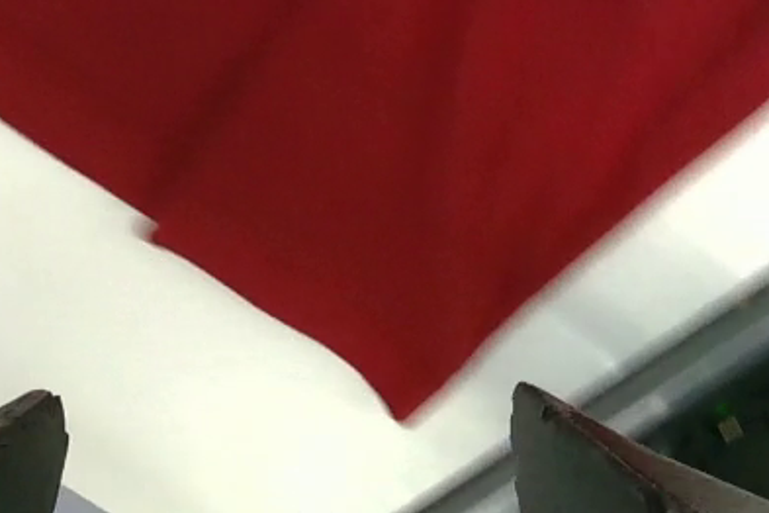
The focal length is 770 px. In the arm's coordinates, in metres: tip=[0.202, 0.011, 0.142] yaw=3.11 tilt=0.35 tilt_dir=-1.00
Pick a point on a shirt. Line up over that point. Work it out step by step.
Shirt: pixel (327, 75)
Spot straight below the gripper: (367, 155)
Offset right in the picture ≈ -0.014 m
Offset up in the picture ≈ 0.027 m
Picture right, in the arm's axes = (cos(yaw), sin(yaw)) = (cos(3.11), sin(3.11)) = (-1.000, 0.032)
Picture up, in the arm's axes = (-sin(yaw), cos(yaw)) = (-0.032, -1.000)
Move = offset right × picture right + offset up × picture up = -0.014 × (-1.000, 0.032) + 0.027 × (-0.032, -1.000) = (0.013, -0.027) m
New position = tip + move = (0.202, 0.011) + (0.013, -0.027) = (0.215, -0.016) m
Length of the move = √(0.013² + (-0.027)²) = 0.030 m
Lined up to begin with (within 0.02 m)? 0.030 ≥ 0.02, so no
